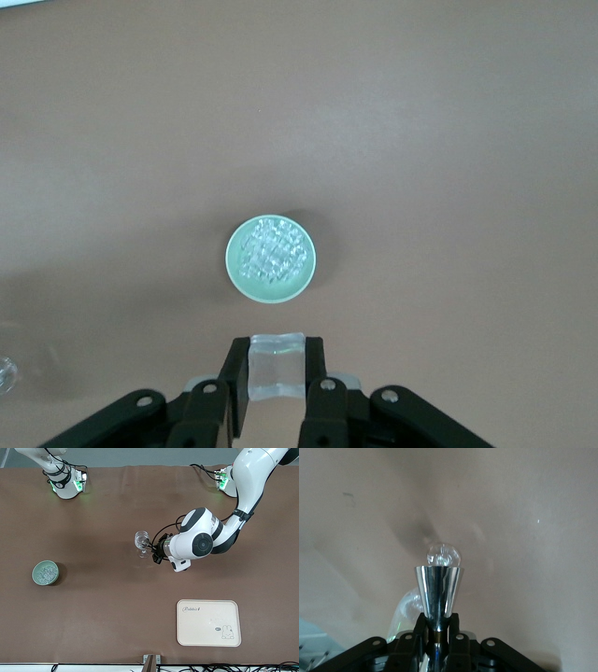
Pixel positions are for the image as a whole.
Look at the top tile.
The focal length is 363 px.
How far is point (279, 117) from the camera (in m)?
0.56
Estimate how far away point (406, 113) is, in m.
0.56
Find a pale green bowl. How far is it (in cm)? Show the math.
Position in the image: (232, 259)
Endpoints: (226, 259), (315, 259)
Apparent size = 315 - 226 = 89 px
Physical size ≈ 13.6 cm
Depth = focal length · physical size / apparent size = 363 · 13.6 / 89 = 55.5 cm
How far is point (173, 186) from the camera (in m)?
0.58
